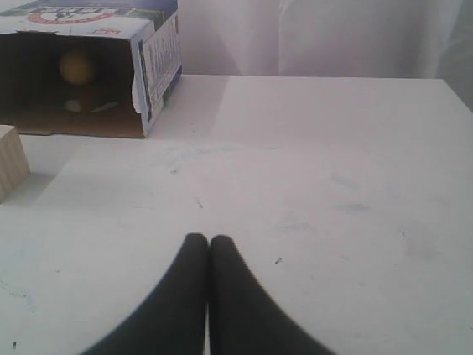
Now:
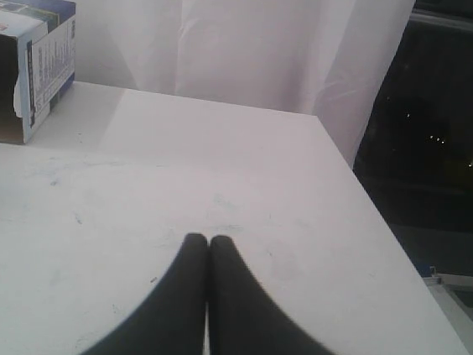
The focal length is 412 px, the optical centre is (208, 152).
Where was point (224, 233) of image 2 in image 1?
[346, 213]
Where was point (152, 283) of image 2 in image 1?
[276, 264]
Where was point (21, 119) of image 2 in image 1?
[140, 115]
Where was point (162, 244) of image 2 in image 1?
[282, 226]
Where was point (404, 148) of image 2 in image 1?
out of view
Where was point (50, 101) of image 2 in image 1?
[163, 96]
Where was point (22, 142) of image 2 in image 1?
[142, 136]
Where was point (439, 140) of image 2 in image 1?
out of view
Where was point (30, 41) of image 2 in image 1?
[141, 41]
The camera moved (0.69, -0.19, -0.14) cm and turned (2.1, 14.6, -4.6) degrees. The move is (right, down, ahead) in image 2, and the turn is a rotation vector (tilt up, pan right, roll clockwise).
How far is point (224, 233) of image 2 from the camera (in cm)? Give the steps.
In image 1: (346, 213)
Lens distortion: small
Corrected for the turn = (346, 213) rotated by (-2.1, -14.6, 4.6) degrees = (231, 232)
Disparity in x = 231 - 224 = 7 px, too small to triangulate
Depth ~ 42.0 cm
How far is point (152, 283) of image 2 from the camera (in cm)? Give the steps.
In image 1: (276, 264)
Lens distortion: small
Corrected for the turn = (276, 264) rotated by (-2.1, -14.6, 4.6) degrees = (161, 281)
Disparity in x = 161 - 152 = 9 px, too small to triangulate
Depth ~ 34.9 cm
